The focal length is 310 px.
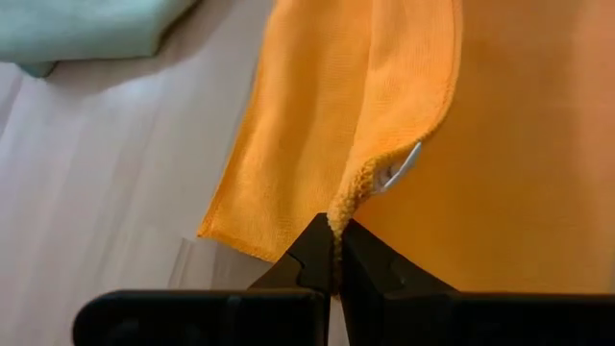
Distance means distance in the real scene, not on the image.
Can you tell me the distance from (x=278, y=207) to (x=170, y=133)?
105 mm

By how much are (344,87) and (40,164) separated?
262 mm

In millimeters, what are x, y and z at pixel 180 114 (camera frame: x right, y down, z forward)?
(-95, -45, 229)

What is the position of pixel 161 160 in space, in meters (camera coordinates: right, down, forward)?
(-0.108, -0.011, 0.227)

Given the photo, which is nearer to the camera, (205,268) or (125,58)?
(205,268)

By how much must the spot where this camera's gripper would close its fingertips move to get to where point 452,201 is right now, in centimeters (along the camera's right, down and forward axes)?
(6.7, -0.5, 5.9)

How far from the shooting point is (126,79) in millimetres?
248

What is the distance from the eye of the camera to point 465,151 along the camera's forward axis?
0.171 m

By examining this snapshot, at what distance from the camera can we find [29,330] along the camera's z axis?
0.238 m

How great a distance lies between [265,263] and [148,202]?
0.101 metres

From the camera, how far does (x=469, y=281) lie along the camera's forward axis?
0.527 ft

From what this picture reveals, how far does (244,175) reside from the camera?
7.89 inches

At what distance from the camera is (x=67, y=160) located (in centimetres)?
25.3

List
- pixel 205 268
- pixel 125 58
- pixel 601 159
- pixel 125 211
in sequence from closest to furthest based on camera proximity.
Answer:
pixel 601 159 < pixel 205 268 < pixel 125 211 < pixel 125 58

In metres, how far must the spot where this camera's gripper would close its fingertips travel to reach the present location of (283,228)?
0.083

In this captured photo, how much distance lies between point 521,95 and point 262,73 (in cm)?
15.5

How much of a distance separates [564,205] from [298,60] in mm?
170

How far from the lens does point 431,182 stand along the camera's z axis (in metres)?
0.172

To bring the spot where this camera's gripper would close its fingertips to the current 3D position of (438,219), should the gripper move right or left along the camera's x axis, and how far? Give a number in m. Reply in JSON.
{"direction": "right", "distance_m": 0.060}

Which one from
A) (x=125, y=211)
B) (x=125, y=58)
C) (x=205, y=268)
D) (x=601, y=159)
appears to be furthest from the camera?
(x=125, y=58)

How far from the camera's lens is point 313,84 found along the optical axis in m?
0.201

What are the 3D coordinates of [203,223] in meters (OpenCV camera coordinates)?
(-0.071, 0.032, 0.206)

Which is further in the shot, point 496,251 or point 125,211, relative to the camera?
point 125,211

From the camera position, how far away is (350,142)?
18.9 centimetres

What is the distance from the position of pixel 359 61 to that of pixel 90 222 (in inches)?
9.08

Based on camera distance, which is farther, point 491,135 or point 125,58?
point 125,58

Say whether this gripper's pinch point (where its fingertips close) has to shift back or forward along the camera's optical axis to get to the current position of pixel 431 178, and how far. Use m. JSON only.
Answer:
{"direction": "forward", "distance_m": 0.063}
